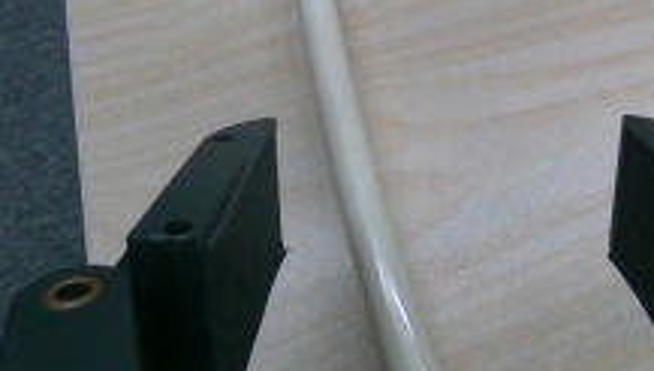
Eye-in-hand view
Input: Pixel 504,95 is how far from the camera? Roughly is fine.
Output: It's about 0.15 m away.
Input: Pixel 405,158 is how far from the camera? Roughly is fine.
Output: It's about 0.15 m away.
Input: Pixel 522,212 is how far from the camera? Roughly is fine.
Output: It's about 0.14 m away.
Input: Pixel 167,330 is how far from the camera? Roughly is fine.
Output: It's about 0.07 m away.
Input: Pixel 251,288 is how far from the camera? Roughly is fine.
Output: It's about 0.09 m away.
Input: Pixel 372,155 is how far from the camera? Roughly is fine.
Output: It's about 0.14 m away.
